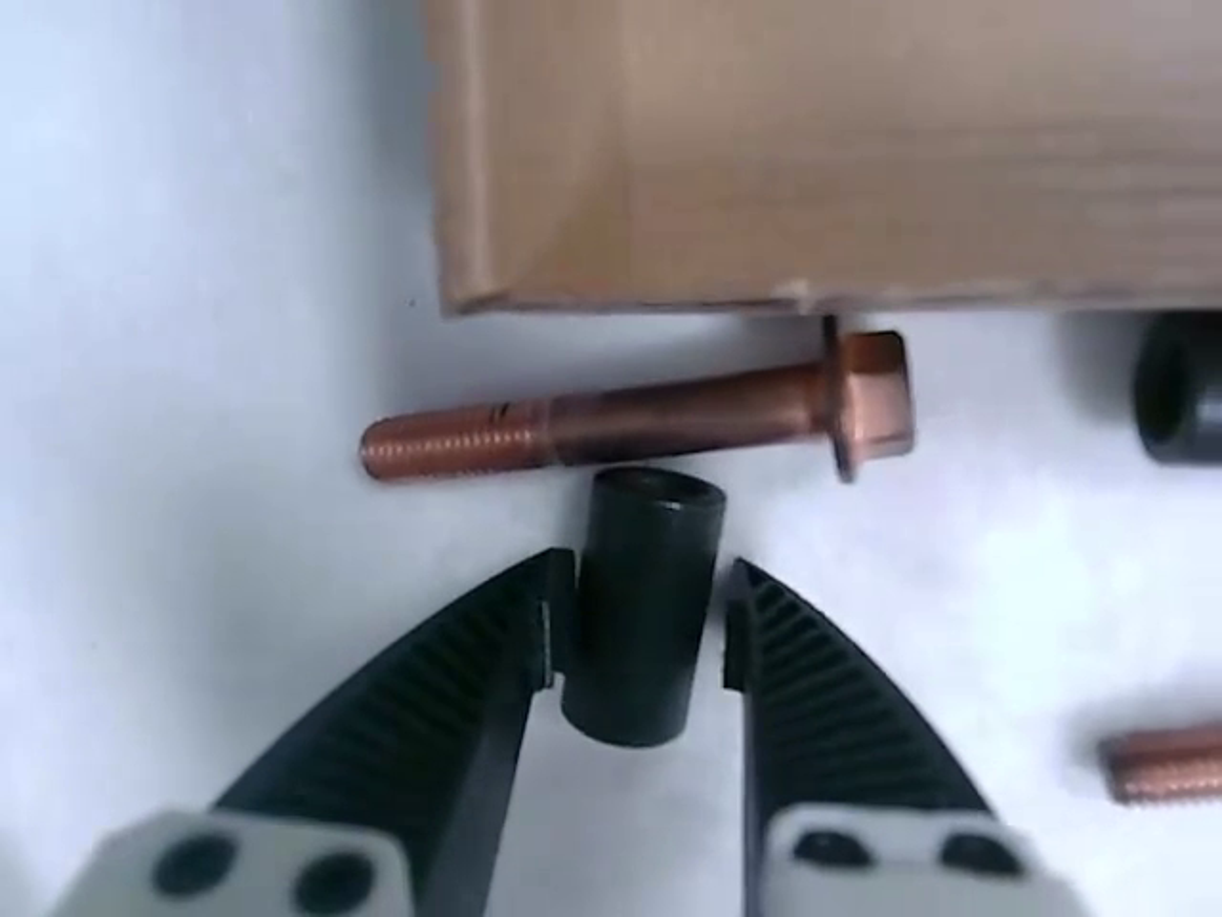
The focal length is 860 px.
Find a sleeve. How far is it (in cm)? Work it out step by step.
Position in the image: (646, 631)
Edges: (618, 746), (663, 471)
Size in the image = √((663 - 618)² + (746 - 471)²) = 279 px
True size ≈ 3.9 cm
Depth = focal length × true size / size in the image = 860 × 3.9 / 279 = 12.0 cm
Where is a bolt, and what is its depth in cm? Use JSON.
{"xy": [631, 419], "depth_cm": 10.8}
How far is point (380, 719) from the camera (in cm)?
9.5
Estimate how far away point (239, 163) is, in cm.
11.7
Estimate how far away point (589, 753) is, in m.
0.125
